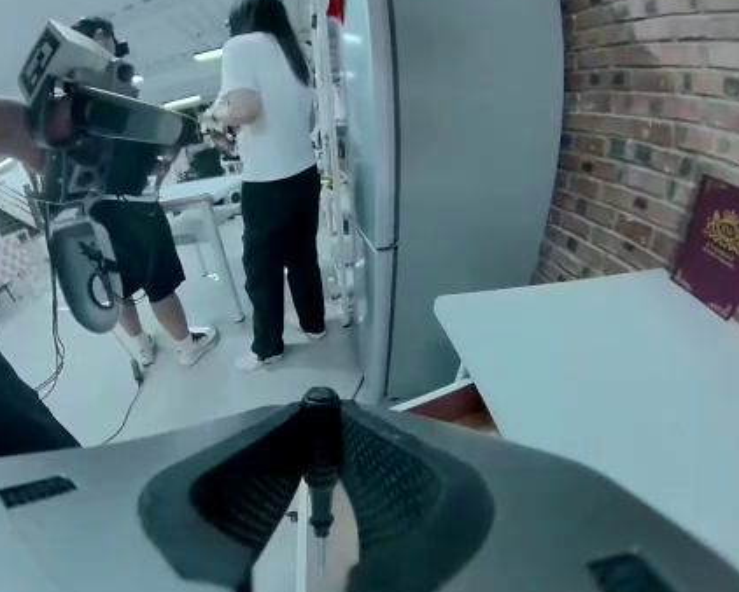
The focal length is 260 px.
For my depth test, please say which of the screwdriver at [317, 454] and the drawer at [447, 403] is the farther object. The drawer.
Checking: how far is the spot at pixel [515, 88] from my camera right now (inches)? Roughly is fine. 20 inches.
Which one is less deep in the scene, the spot at pixel [463, 323] or the spot at pixel [503, 379]? The spot at pixel [503, 379].
Distance of the spot at pixel [349, 202] from the lens (inches)? Roughly is fine. 40 inches.
Depth check: which is nearer the camera, the spot at pixel [309, 323] or the spot at pixel [368, 167]? The spot at pixel [368, 167].
What distance is the spot at pixel [338, 352] from the camera at (inches)? Roughly is fine. 51 inches.
